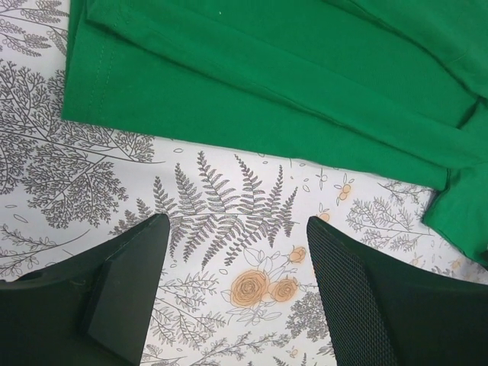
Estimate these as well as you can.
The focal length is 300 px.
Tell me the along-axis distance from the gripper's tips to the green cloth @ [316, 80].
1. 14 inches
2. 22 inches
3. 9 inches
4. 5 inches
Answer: 4
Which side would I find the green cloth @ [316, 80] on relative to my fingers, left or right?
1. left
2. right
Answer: 2
